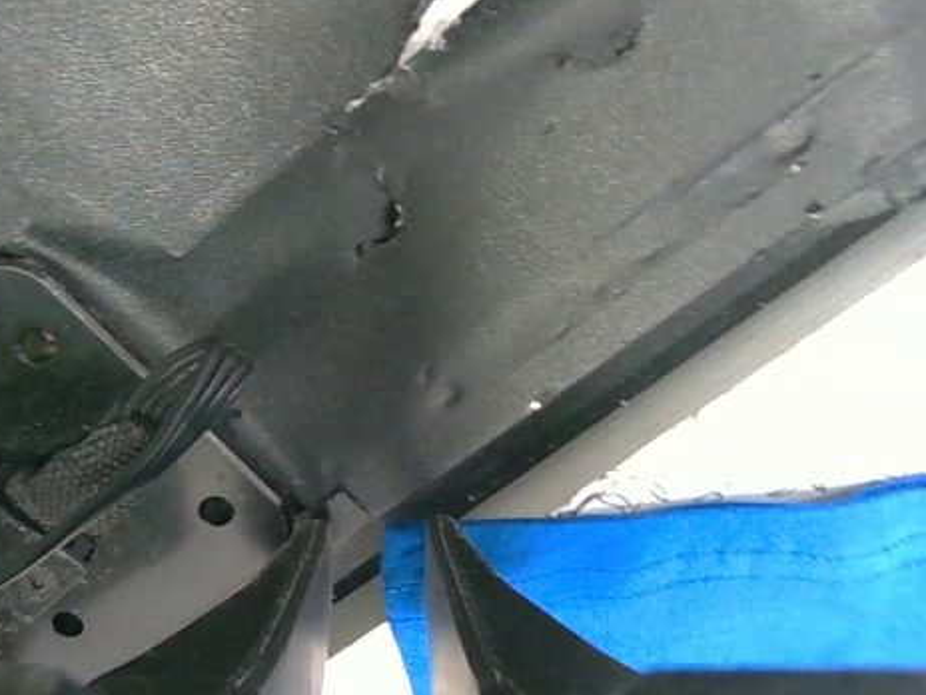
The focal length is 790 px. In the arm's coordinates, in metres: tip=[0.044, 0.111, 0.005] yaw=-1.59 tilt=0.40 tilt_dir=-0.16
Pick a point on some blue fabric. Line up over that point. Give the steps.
Blue fabric: at (897, 574)
Going straight down, the gripper lands at: (378, 533)
Gap right in the image: about 0.100 m
Gap up in the image: about -0.009 m
Image right, in the arm's axes = (cos(yaw), sin(yaw)) = (cos(-1.59), sin(-1.59)) = (-0.019, -1.000)
Image up, in the arm's axes = (-sin(yaw), cos(yaw)) = (1.000, -0.019)
Move = gap right * image right + gap up * image up = 0.100 * (-0.019, -1.000) + (-0.009) * (1.000, -0.019) = (-0.011, -0.100) m
Target = tip + move = (0.044, 0.111) + (-0.011, -0.100) = (0.033, 0.011) m
Distance to move = sqrt((-0.011)^2 + (-0.100)^2) = 0.101 m
Already lined up (within 0.02 m)? 0.101 >= 0.02, so no
